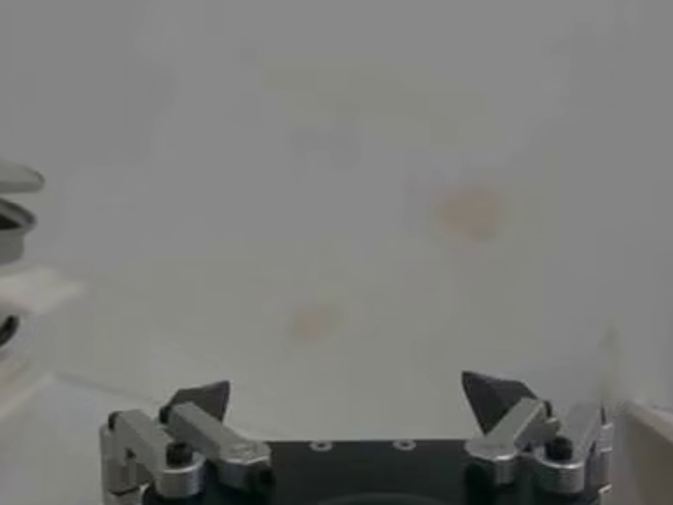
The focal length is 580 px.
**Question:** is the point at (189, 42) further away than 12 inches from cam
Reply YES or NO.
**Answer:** YES

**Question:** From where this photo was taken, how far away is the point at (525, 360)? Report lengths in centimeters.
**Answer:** 68.1

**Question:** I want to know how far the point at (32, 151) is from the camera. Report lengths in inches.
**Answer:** 25.7

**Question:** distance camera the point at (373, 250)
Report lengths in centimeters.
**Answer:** 66.2

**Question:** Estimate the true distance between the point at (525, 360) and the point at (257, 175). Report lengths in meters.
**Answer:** 0.379

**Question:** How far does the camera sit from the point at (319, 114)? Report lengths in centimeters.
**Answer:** 64.7

